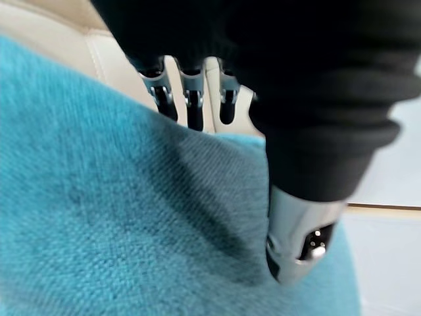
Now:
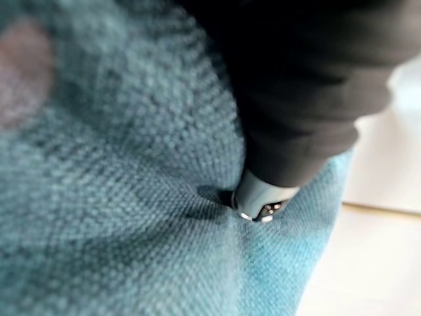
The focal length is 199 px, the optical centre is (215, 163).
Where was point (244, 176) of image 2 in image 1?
moved
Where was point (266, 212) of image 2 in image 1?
on the gripper
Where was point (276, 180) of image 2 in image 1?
on the gripper
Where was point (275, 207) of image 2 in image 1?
on the gripper
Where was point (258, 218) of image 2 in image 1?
on the gripper
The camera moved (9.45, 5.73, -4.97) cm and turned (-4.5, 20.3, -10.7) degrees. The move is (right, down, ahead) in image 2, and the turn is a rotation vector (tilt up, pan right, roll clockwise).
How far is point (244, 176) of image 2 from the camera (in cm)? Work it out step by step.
Match in image 1: it moved, so can't triangulate
Depth ≈ 8.0 cm
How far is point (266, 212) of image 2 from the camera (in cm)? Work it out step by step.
Match in image 1: it moves with the camera, so can't triangulate
Depth ≈ 8.8 cm
